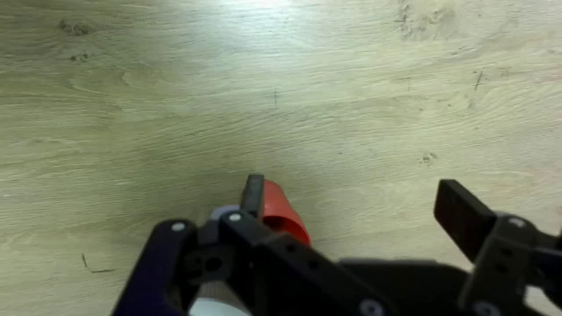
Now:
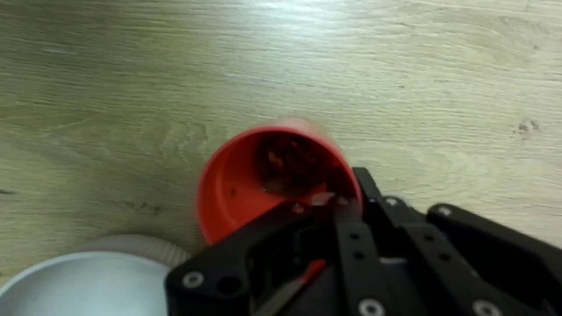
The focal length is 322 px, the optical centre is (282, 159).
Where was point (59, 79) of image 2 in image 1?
[128, 199]
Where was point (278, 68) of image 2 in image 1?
[259, 161]
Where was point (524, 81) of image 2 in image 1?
[419, 131]
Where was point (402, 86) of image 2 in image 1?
[340, 152]
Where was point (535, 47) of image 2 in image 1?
[421, 109]
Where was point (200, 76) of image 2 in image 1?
[212, 177]
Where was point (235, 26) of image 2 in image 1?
[227, 143]
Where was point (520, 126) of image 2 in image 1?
[423, 158]
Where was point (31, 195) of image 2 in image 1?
[124, 269]
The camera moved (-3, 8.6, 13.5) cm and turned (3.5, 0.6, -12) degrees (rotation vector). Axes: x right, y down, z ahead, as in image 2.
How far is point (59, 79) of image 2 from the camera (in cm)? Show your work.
Match in image 1: (128, 199)
Lens distortion: small
Corrected for the turn = (128, 199) rotated by (-3.5, -0.6, 12) degrees = (116, 185)
Disparity in y = 185 - 79 = 106 px
Pixels from centre = 185 - 159 = 26 px
Depth = (focal length * move down - pixels from centre * move ahead) / disparity = (322 * 8.6 - 26 * 13.5) / 106 = (2769.2 - 351) / 106 = 2418.2 / 106 = 22.8 cm
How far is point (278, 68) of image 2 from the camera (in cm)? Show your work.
Match in image 1: (259, 161)
Lens distortion: small
Corrected for the turn = (259, 161) rotated by (-3.5, -0.6, 12) degrees = (254, 175)
Disparity in y = 175 - 68 = 107 px
Pixels from centre = 175 - 159 = 16 px
Depth = (focal length * move down - pixels from centre * move ahead) / disparity = (322 * 8.6 - 16 * 13.5) / 107 = (2769.2 - 216) / 107 = 2553.2 / 107 = 23.9 cm
